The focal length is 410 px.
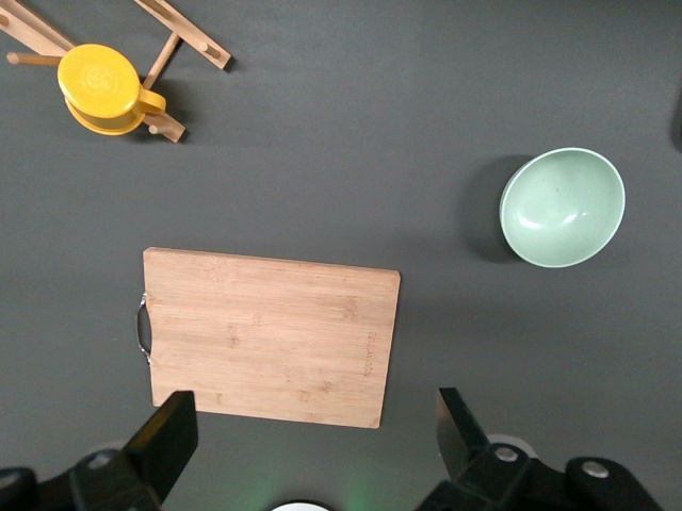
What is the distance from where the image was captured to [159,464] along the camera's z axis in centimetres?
12.1

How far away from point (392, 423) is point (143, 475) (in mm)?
534

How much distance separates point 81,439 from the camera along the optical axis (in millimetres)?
629

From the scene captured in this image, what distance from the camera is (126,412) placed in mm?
611

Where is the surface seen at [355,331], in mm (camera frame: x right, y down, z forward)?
(15, 94, 545)

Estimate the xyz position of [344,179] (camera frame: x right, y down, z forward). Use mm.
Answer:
(1, -98, 501)

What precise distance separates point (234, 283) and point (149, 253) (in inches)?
4.51

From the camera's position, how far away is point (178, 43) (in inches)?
18.21

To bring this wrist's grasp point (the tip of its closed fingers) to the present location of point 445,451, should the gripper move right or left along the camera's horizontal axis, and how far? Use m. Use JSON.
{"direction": "right", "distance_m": 0.044}

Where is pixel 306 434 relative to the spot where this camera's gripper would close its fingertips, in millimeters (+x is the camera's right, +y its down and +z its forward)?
(-46, 197, 446)

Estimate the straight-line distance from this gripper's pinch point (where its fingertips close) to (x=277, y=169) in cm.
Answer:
38.4

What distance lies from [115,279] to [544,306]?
0.569m

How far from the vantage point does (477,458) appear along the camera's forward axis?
0.346 feet

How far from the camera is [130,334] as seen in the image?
573mm

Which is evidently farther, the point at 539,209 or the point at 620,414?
the point at 620,414

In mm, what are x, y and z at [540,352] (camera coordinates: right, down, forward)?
(268, 127, 560)

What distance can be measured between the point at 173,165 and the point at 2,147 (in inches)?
8.32

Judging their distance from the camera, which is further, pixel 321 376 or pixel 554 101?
pixel 321 376

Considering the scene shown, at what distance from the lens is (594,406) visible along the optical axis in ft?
1.909

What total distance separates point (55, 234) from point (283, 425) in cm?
40.6

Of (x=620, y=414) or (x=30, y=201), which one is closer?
(x=30, y=201)

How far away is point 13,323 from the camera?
57.4cm

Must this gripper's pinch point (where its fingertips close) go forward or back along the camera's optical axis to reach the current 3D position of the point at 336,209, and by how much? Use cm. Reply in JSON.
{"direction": "forward", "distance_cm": 34.8}

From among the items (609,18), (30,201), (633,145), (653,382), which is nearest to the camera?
(609,18)

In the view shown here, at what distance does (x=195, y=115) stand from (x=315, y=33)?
0.551 feet

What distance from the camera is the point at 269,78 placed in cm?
47.0

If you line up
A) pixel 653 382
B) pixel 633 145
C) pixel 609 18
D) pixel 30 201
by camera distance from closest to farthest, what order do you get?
pixel 609 18 → pixel 633 145 → pixel 30 201 → pixel 653 382
